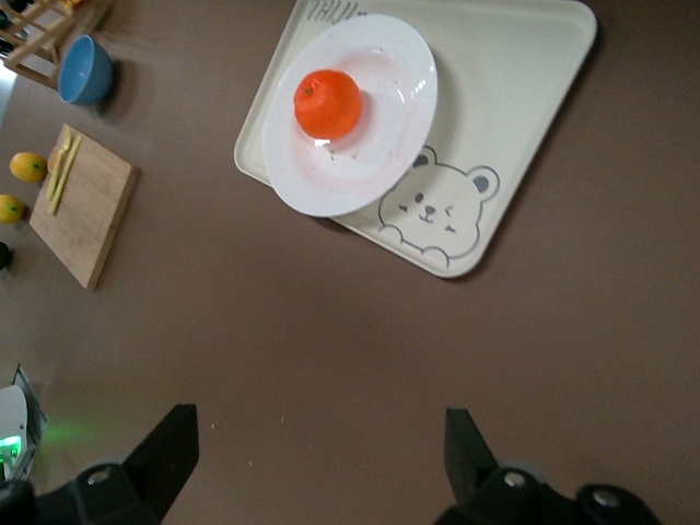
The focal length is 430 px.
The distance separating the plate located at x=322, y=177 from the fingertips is 37.6 cm.
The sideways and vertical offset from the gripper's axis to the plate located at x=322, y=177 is 2.2 cm left and 12.2 cm up.
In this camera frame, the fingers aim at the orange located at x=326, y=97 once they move up.
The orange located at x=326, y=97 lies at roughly 44.3 cm from the camera.
